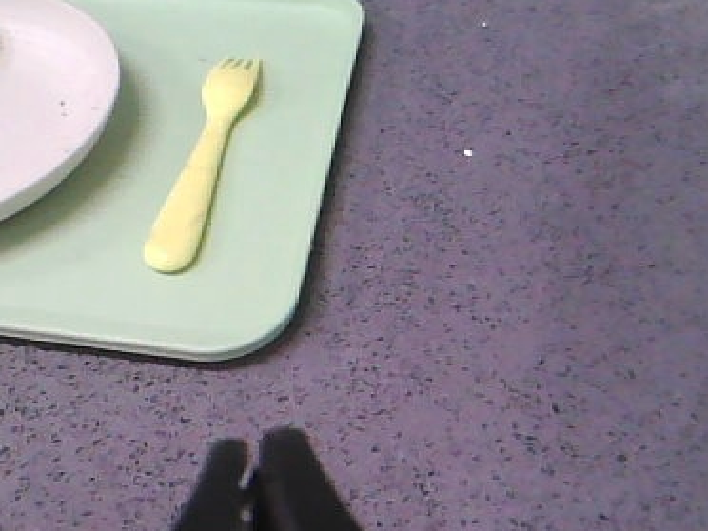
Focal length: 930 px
Input: Distance between pixel column 524, row 305 and pixel column 301, row 170 please
(in cm)
Output: 12.0 cm.
Input: I want the one farther from the camera, pixel column 301, row 170 or pixel column 573, row 518.
Output: Pixel column 301, row 170.
Input: I want to know how far pixel column 381, row 136 is from the camera. (in cm)
Output: 45.4 cm.
Input: Need depth of pixel column 63, row 210 from the camera. (in cm)
Output: 41.3 cm.
